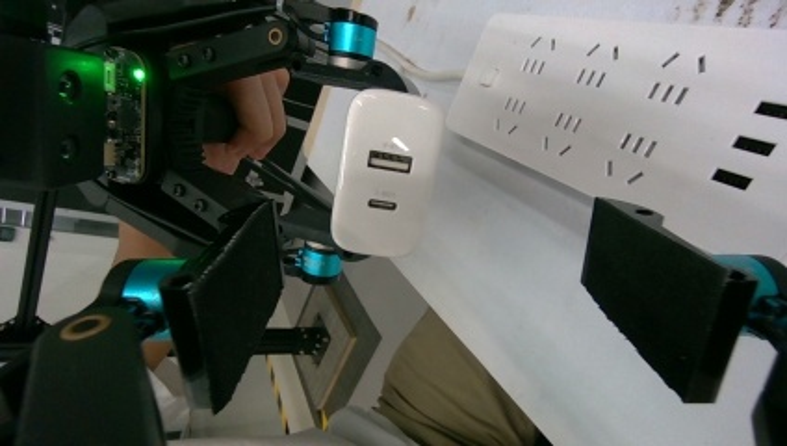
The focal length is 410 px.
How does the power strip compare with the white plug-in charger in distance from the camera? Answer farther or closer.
Farther.
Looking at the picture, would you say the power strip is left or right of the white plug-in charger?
Right.
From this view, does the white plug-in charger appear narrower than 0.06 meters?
Yes.
